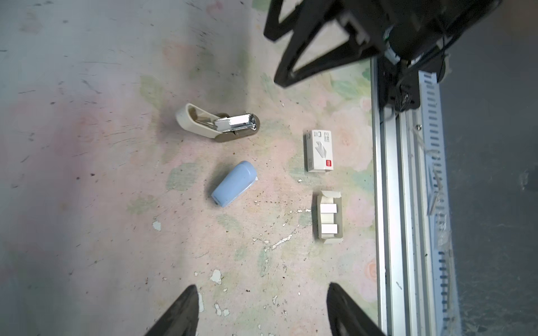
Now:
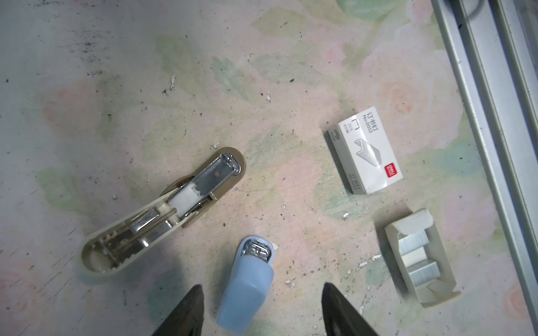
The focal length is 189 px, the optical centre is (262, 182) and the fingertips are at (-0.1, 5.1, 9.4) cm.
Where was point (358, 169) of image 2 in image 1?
[313, 155]
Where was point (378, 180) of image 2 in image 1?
[321, 165]
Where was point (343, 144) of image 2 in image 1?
[311, 141]
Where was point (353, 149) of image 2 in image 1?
[314, 145]
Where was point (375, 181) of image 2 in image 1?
[320, 164]
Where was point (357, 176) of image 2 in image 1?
[312, 159]
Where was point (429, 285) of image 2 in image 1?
[329, 238]
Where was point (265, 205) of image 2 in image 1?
[260, 154]
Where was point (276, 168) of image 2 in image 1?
[273, 139]
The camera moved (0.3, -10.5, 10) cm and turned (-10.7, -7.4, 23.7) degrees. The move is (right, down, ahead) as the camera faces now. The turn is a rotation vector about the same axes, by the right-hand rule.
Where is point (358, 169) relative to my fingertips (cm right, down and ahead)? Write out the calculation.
In image 1: (313, 155)
Lens distortion: small
With the camera's turn undone = (313, 155) rotated by (10.7, 7.4, -23.7) degrees = (319, 91)
Shift in y = 91 - 169 = -78 px
Pixels from centre = 91 - 182 = -91 px
Depth = (focal length * move down - pixels from centre * move ahead) / shift = (189 * (-10.5) - (-91) * 10) / (-78) = (-1984.5 - (-910)) / (-78) = -1074.5 / (-78) = 13.8 cm
Right of the camera = (x - centre x) * depth / focal length = (358 - 262) * 13.8 / 189 = 7.0 cm
Down from the camera = (y - centre y) * depth / focal length = (169 - 182) * 13.8 / 189 = -0.9 cm
Offset = (right, down, depth) - fingertips = (7.0, -0.9, 13.8) - (-0.1, 5.1, 9.4) = (7.1, -6.0, 4.4) cm
Between the fingers? no
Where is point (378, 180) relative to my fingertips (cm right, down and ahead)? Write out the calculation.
In image 1: (321, 165)
Lens distortion: small
With the camera's turn undone = (321, 165) rotated by (10.7, 7.4, -23.7) degrees = (331, 97)
Shift in y = 97 - 180 = -83 px
Pixels from centre = 97 - 182 = -85 px
Depth = (focal length * move down - pixels from centre * move ahead) / shift = (189 * (-10.5) - (-85) * 10) / (-83) = (-1984.5 - (-850)) / (-83) = -1134.5 / (-83) = 13.7 cm
Right of the camera = (x - centre x) * depth / focal length = (378 - 262) * 13.7 / 189 = 8.4 cm
Down from the camera = (y - centre y) * depth / focal length = (180 - 182) * 13.7 / 189 = -0.1 cm
Offset = (right, down, depth) - fingertips = (8.4, -0.1, 13.7) - (-0.1, 5.1, 9.4) = (8.5, -5.2, 4.3) cm
Between the fingers? no
